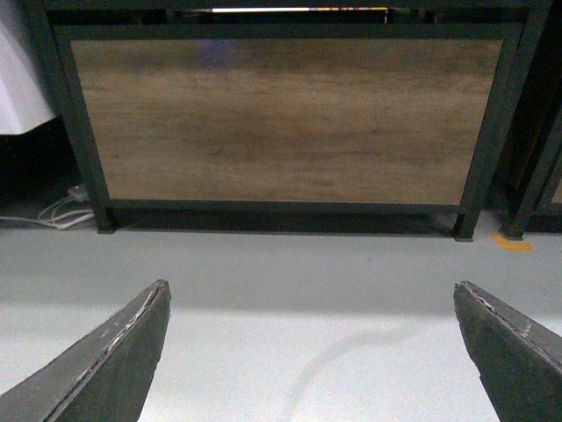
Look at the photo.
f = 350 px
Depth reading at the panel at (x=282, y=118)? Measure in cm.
85.6 cm
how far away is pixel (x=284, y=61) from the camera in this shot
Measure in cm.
78.8 cm
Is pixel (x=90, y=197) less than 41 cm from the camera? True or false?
False
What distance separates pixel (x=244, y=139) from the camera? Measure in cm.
89.0 cm
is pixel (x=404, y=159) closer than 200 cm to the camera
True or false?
True
